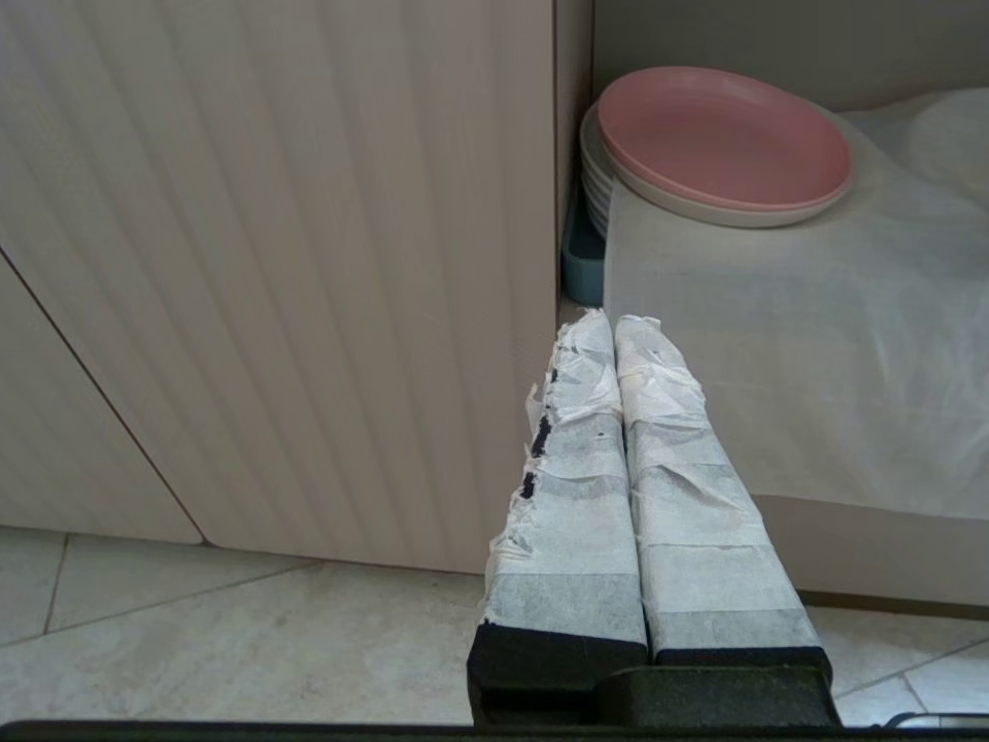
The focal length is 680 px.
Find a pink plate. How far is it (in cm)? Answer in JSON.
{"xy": [713, 135], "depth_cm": 55.0}
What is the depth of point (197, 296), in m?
0.488
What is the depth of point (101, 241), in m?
0.461
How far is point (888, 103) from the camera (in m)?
0.699
